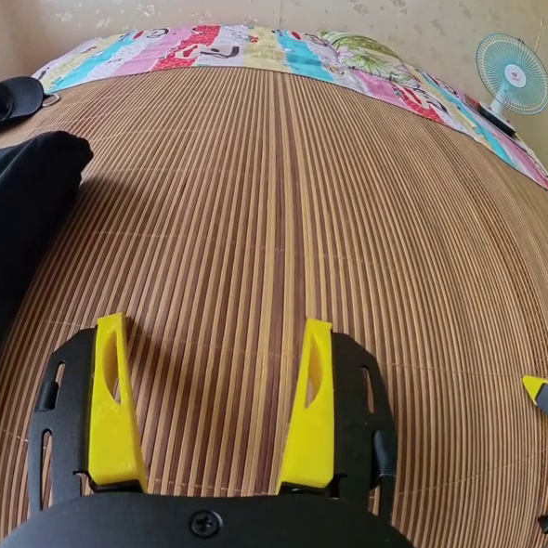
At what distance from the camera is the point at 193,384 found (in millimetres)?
144

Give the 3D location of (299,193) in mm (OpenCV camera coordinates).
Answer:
(26, -79, 257)

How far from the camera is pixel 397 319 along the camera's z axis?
0.653 feet

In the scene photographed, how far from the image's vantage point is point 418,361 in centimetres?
18.2

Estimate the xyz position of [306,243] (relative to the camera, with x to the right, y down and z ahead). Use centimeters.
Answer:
(2.7, -2.5, 22.1)

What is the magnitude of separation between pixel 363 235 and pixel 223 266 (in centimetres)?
13.3

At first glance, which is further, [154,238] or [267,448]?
[154,238]

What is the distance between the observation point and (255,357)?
6.38 inches

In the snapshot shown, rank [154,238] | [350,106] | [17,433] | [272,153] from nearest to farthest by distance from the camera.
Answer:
[17,433]
[154,238]
[272,153]
[350,106]

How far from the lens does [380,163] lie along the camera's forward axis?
327mm

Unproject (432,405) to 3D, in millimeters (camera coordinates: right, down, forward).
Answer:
(124, 90, 165)

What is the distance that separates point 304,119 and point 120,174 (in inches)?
10.48

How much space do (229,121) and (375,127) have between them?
9.41 inches

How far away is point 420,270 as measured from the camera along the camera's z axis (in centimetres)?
23.5

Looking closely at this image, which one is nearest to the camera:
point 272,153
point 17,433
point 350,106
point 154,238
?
point 17,433

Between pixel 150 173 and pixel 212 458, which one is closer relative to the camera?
pixel 212 458

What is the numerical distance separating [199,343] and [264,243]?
96 mm

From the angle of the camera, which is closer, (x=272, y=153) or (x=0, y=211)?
(x=0, y=211)

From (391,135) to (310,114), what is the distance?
0.455ft

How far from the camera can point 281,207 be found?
24.1 centimetres

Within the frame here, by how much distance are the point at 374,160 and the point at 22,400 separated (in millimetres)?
445

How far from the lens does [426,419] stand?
0.158m

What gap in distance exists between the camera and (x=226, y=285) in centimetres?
18.7
